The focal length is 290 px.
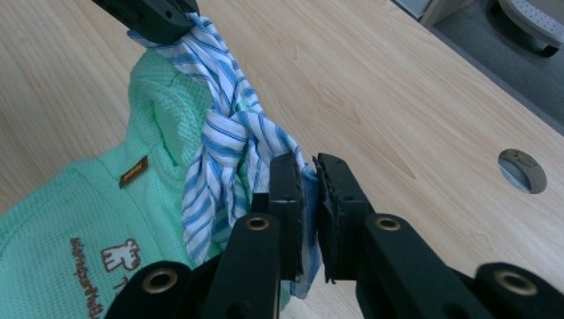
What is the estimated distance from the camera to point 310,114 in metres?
0.277

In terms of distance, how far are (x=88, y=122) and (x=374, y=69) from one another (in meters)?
0.284

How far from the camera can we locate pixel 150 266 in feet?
0.196

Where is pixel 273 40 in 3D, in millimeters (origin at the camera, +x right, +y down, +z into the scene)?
(-9, -131, 318)

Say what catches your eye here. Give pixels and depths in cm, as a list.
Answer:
- garment [80,213]: 20.4 cm
- ribbon [226,140]: 10.1 cm

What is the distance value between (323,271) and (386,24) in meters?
0.309

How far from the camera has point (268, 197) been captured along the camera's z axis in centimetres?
8.3

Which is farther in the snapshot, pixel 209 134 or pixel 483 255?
pixel 483 255

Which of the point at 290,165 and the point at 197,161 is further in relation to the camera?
the point at 197,161

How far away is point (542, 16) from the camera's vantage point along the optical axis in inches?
50.21

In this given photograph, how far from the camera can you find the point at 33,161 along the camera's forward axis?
0.219 metres

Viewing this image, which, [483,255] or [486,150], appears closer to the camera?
[483,255]

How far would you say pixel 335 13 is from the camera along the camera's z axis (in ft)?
1.168

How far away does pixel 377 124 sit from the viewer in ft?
0.930

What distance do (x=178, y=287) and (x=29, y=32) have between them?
346 mm

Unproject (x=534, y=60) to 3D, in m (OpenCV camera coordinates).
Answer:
(1.113, -0.436, 1.267)

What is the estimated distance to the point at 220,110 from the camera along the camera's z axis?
0.361 feet

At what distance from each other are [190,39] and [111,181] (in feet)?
0.471
